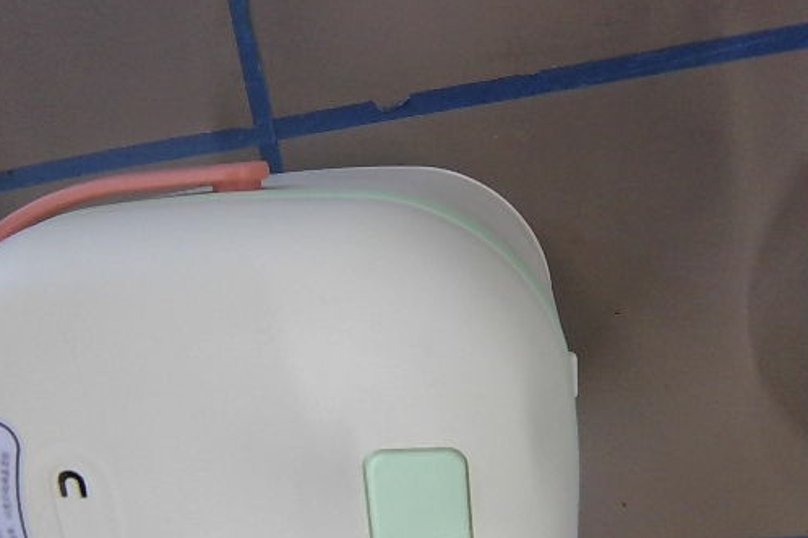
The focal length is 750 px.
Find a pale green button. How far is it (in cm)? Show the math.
Position in the image: (416, 485)
Edges: (370, 532), (471, 524)
Apparent span = sqrt((471 - 370)**2 + (532 - 524)**2) = 101 px
Actual span ~ 2.5 cm
Depth = focal length * actual span / apparent span = 750 * 2.5 / 101 = 18.6 cm
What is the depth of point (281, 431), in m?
0.185
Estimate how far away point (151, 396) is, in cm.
18.7
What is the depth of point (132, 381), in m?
0.187
